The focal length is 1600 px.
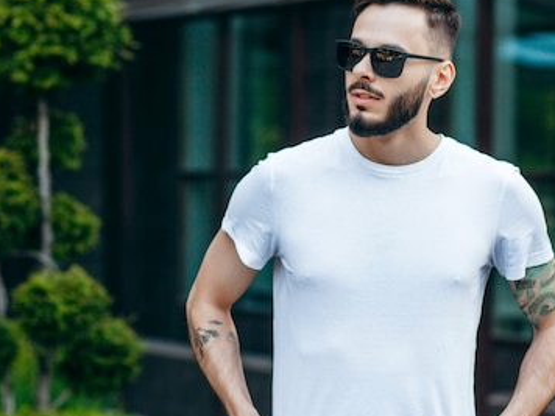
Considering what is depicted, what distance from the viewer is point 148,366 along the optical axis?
578 inches

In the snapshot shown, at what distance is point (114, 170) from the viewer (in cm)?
1551

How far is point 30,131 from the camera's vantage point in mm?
8667

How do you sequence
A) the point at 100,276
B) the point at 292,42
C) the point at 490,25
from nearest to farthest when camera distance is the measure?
the point at 490,25
the point at 292,42
the point at 100,276

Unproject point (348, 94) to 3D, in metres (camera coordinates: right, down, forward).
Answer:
(0.16, -0.25, 3.59)

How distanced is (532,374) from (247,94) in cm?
1064

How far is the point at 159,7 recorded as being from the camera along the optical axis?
48.2 feet

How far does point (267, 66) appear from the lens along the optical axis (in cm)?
1385

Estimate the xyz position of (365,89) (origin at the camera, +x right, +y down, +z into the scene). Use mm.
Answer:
(196, -263, 3567)

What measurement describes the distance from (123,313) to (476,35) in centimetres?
517

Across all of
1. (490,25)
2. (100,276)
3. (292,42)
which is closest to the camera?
(490,25)

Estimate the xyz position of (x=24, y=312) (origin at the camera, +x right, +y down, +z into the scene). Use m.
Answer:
(-1.29, 0.53, 8.19)

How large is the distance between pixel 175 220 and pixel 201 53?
156 centimetres

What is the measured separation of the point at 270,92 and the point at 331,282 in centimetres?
1043

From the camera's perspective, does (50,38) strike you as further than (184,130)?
No

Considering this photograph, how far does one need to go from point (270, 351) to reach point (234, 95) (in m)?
2.35

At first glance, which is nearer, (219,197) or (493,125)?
(493,125)

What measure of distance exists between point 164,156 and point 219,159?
4.32 ft

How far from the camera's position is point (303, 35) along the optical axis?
1268 cm

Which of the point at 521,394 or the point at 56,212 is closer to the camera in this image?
the point at 521,394

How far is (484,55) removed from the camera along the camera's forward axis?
1084cm

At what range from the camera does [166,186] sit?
49.4 feet

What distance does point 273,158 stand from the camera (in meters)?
3.70
